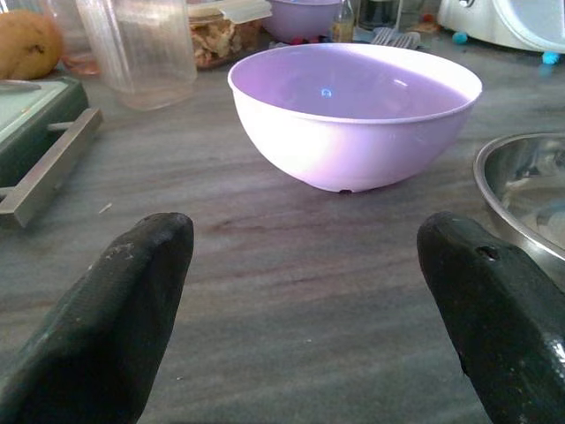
> Give me the range from the camera to pixel (44,20). Report lengths in centimetres. A rough figure will do. Answer in JSON.
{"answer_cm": 38}
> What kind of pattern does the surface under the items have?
It has a streaky pattern that looks like wood grain.
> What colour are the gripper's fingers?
The gripper's fingers are black.
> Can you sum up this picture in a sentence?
Two dark gripper fingers reach over a table or counter holding bowls, clear plastic cups, a food container and other kitchen items.
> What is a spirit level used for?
It is used to check whether a surface is perfectly horizontal or vertical.
